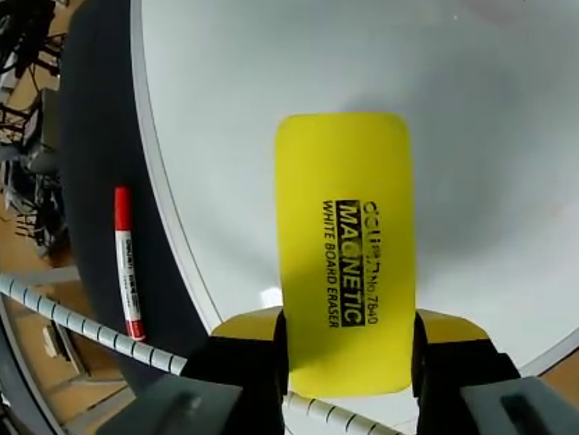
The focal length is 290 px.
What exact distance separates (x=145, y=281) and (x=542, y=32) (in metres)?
0.388

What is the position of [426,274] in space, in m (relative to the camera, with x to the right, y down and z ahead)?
(0.082, 0.037, 0.162)

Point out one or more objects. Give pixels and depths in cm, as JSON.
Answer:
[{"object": "marker", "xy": [125, 261], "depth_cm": 22.9}, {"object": "eraser", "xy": [345, 250], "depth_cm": 9.1}]

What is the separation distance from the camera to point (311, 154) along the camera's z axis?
0.094m

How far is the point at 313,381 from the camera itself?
9.3cm

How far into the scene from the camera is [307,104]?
18.2 centimetres

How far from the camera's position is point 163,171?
218 mm

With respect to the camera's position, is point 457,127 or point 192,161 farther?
point 192,161

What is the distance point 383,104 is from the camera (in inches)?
6.59

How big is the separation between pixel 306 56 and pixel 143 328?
266 mm

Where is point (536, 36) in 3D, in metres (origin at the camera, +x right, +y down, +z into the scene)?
(0.179, -0.135, 0.128)

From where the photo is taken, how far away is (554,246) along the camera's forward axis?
0.134 metres

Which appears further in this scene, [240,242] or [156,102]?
[156,102]

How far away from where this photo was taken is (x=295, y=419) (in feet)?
0.626

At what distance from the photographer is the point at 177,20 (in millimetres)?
220

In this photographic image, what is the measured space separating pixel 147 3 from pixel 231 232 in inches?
10.91

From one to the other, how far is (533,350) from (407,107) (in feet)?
0.647

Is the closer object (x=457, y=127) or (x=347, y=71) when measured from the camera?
(x=457, y=127)
